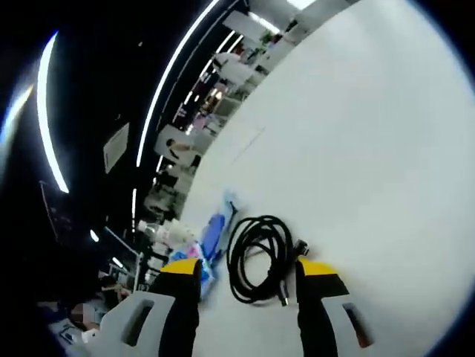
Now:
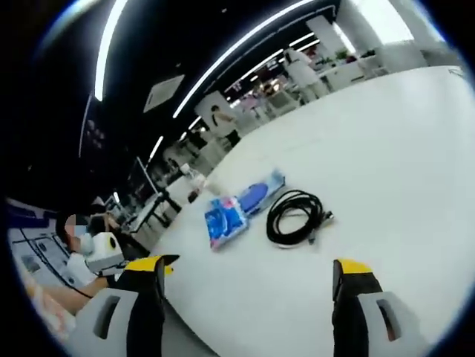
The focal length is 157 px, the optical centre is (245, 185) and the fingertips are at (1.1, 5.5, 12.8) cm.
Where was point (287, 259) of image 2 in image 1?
[264, 321]
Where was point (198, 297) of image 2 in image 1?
out of view
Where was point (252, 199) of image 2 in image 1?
[212, 239]
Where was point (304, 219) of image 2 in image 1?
[268, 260]
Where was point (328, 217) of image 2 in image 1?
[300, 252]
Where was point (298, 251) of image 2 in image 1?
[272, 309]
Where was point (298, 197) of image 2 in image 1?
[254, 226]
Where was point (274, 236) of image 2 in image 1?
[243, 291]
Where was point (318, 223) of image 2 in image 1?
[288, 267]
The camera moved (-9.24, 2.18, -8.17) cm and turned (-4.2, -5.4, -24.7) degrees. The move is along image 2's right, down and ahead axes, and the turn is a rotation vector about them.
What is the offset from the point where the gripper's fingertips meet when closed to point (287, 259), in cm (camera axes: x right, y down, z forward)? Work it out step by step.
Match in image 1: (264, 321)
Lens distortion: too large to triangulate
Depth ≈ 21.2 cm
Right of the camera ≈ 6.4 cm
Down from the camera ≈ 11.1 cm
Offset = (right, down, depth) − fingertips = (6.4, 11.1, 21.2) − (1.1, 5.5, 12.8) = (5.3, 5.6, 8.4) cm
Between the fingers? no
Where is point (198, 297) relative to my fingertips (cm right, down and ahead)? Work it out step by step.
Match in image 1: out of view, so can't triangulate
Depth ≈ 24.9 cm
Right of the camera ≈ -9.4 cm
Down from the camera ≈ 22.4 cm
Offset = (right, down, depth) − fingertips = (-9.4, 22.4, 24.9) − (1.1, 5.5, 12.8) = (-10.5, 16.9, 12.1) cm
Between the fingers? no
